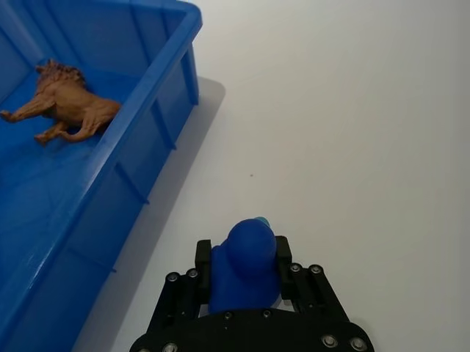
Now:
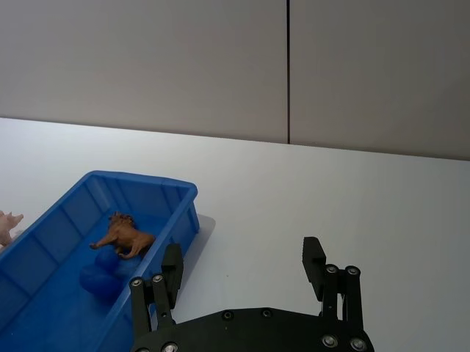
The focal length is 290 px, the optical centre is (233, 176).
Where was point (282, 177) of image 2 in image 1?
[328, 27]
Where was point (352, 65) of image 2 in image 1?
out of view
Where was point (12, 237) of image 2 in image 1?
out of view
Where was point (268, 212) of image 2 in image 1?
[311, 79]
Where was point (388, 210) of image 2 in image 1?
out of view
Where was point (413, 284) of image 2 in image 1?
out of view
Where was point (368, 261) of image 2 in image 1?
out of view
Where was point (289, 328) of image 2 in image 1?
on the gripper
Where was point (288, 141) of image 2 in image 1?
out of view
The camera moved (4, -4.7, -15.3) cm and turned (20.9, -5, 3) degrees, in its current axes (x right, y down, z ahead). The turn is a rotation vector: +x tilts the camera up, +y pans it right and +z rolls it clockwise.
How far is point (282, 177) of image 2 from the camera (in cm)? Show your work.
Match in image 1: (328, 27)
Lens distortion: small
With the camera's turn undone = (328, 27) rotated by (-20.9, 5, -3) degrees = (340, 137)
Shift in x = 340 - 282 = 58 px
Pixels from centre = 340 - 233 = 107 px
Depth = (focal length * move right - pixels from centre * move ahead) / shift = (290 * 4 - 107 * (-15.3)) / 58 = (1160 - (-1637.1)) / 58 = 2797.1 / 58 = 48.2 cm
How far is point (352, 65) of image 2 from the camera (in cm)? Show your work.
Match in image 1: out of view, so can't triangulate
Depth: about 43.0 cm
